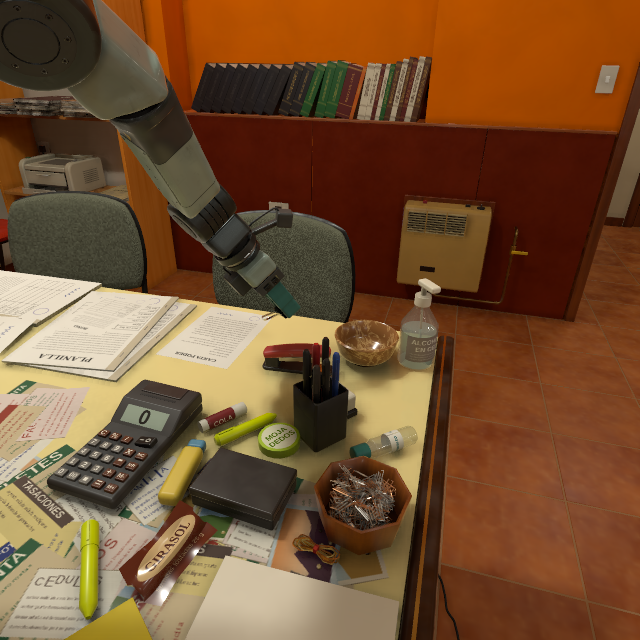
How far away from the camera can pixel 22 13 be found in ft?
1.10

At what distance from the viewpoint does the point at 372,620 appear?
0.46 meters

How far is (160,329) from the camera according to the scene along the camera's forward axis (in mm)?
955

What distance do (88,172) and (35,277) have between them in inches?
76.21

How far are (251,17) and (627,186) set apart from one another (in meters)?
3.43

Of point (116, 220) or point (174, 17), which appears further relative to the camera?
point (174, 17)

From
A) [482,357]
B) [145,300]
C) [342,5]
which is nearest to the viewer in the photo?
[145,300]

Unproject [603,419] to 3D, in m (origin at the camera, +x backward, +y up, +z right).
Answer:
(-1.906, -0.400, 1.140)

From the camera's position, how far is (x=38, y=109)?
97.32 inches

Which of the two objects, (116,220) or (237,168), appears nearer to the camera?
(116,220)

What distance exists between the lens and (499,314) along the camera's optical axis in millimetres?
2704

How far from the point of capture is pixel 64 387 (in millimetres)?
789

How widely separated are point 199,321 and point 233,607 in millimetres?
621

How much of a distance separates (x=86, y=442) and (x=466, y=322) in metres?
2.25

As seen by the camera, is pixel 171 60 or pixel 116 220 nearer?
pixel 116 220

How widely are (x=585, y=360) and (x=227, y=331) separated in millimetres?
1989

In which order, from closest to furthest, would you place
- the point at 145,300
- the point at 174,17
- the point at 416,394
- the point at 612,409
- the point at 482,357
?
the point at 416,394 → the point at 145,300 → the point at 612,409 → the point at 482,357 → the point at 174,17

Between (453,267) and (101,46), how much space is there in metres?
2.33

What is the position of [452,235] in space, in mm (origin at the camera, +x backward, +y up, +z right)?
(-2453, 437, 685)

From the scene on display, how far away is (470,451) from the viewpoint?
1736mm

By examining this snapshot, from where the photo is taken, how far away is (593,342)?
8.015 feet

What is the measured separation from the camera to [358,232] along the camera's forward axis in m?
2.75

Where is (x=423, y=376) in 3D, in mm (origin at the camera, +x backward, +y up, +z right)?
(-833, -99, 182)
